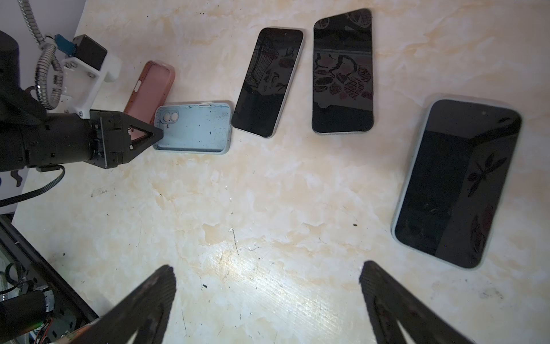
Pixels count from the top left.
the phone case at (195, 125) lateral offset from the gripper axis (cm; count left as positive):
11.2
the phone case at (195, 125) forward separation from the fingertips along the gripper's axis (cm):
24.6
